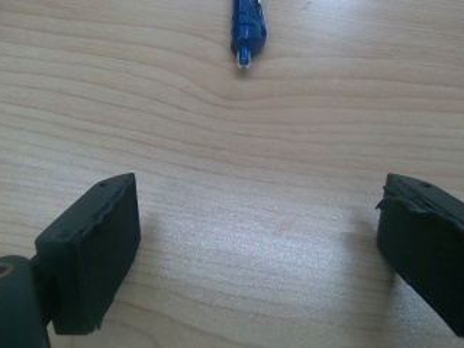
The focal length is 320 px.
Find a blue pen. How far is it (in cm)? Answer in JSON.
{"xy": [248, 16], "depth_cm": 14.5}
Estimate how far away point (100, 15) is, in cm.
16.0
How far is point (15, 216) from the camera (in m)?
0.11
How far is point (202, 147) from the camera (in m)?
0.12
